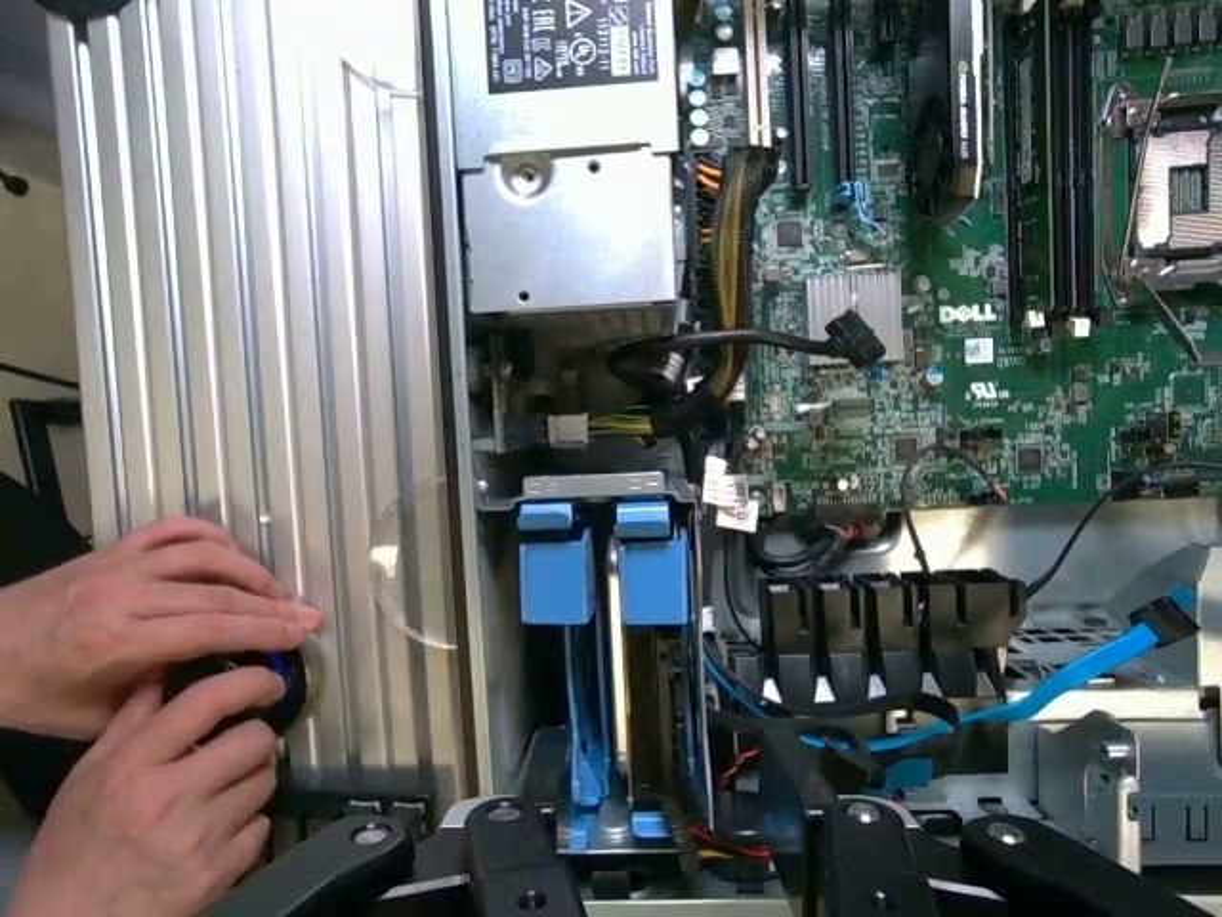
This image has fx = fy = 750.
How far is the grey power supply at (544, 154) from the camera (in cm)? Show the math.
Actual size ≈ 6.5 cm
Edges: (456, 158), (676, 150)
Size in the image = √((676 − 456)² + (158 − 150)²) = 220 px
Distance = focal length × actual size / size in the image = 750 × 6.5 / 220 = 22.2 cm
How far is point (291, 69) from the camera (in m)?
0.40
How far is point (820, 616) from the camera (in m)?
0.30
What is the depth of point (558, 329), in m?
0.26
